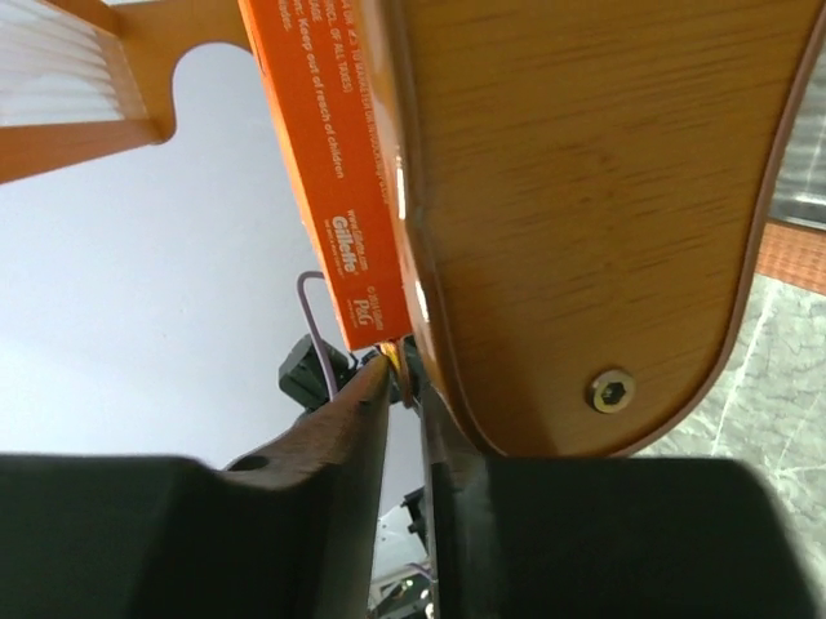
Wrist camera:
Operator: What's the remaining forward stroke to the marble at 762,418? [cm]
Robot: Approx. 3.4cm.
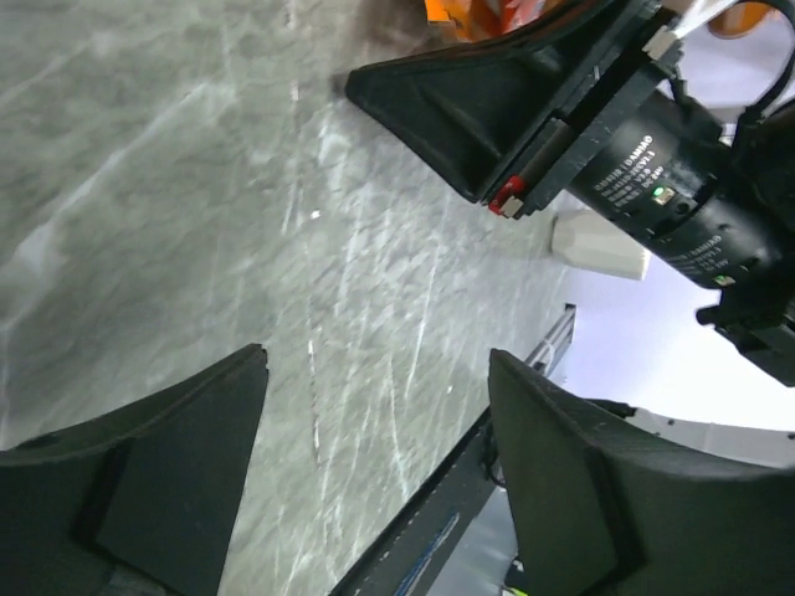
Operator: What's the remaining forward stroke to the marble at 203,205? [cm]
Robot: Approx. 6.3cm.
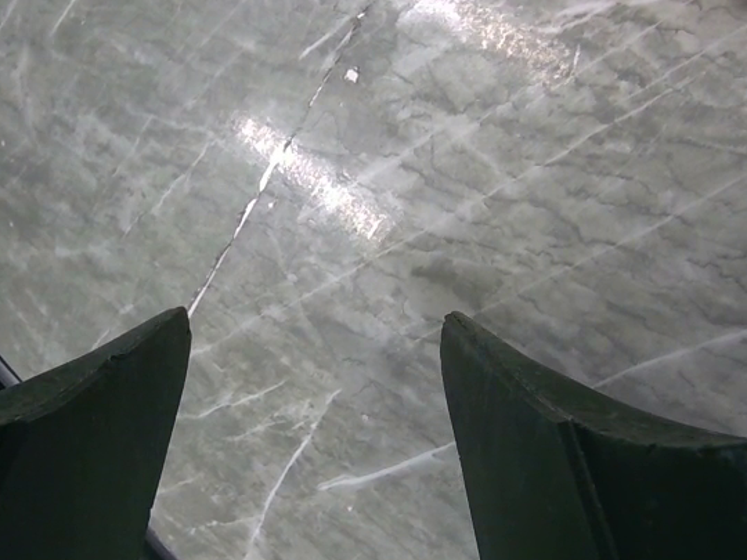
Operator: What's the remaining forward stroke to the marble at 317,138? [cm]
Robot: Approx. 9.0cm.
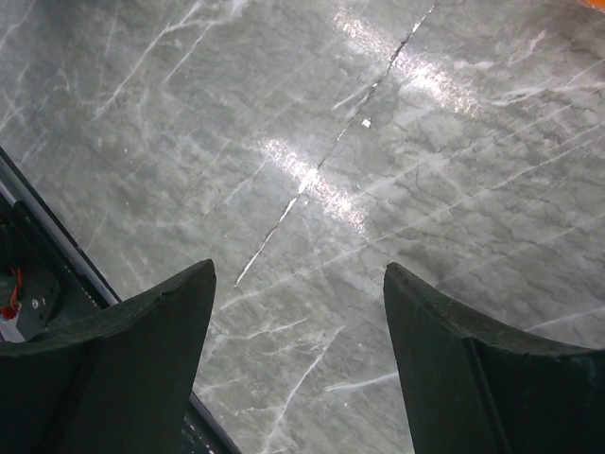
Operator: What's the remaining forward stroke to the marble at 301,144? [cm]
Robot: Approx. 10.8cm.
